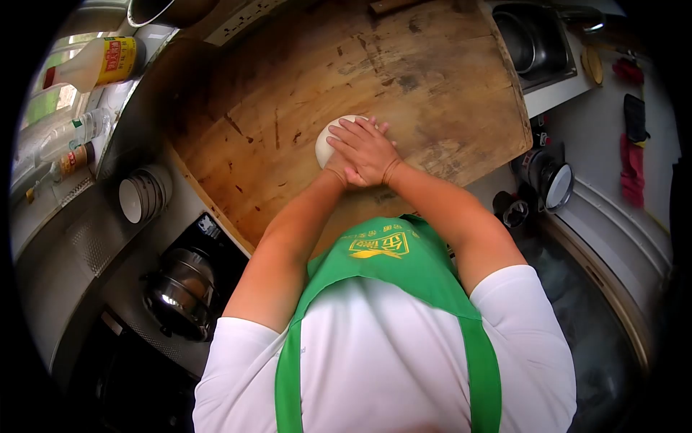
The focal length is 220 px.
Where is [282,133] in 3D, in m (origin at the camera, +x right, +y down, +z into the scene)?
(-0.159, -0.193, 0.488)

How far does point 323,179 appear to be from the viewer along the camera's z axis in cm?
43.5

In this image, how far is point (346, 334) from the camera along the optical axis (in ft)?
0.615

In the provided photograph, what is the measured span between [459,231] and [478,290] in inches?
3.70

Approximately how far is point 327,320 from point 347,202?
1.328ft

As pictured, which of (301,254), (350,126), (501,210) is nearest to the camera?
(301,254)

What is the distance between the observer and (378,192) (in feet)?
1.918

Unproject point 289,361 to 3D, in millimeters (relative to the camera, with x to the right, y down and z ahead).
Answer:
(-56, 137, 170)

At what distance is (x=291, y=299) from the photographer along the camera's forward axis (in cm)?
24.5

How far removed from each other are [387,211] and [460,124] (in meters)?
0.312

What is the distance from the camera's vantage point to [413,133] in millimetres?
505

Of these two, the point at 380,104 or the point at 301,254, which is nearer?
the point at 301,254

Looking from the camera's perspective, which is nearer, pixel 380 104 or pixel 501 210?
pixel 380 104

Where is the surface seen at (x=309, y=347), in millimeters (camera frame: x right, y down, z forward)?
(-38, 124, 178)

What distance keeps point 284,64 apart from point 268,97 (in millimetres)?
87

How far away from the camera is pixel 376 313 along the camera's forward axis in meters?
0.204

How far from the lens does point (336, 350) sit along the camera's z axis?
0.565 feet

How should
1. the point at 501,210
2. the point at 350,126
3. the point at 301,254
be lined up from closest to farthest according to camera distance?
the point at 301,254, the point at 350,126, the point at 501,210

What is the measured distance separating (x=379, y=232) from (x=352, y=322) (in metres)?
0.223

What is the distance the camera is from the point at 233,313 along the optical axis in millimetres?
222

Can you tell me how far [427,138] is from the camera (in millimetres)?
512

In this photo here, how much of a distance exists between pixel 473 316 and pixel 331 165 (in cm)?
38.8
